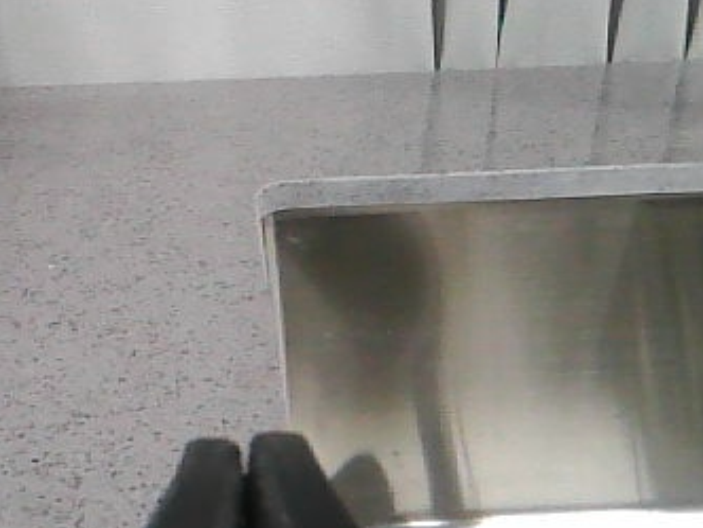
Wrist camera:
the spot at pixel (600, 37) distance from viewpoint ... 26 inches
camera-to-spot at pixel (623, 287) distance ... 21 inches
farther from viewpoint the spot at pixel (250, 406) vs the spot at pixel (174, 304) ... the spot at pixel (174, 304)
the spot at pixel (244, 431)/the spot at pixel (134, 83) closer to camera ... the spot at pixel (244, 431)
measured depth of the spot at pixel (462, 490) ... 23 inches
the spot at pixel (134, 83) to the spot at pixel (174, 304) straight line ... 12 inches
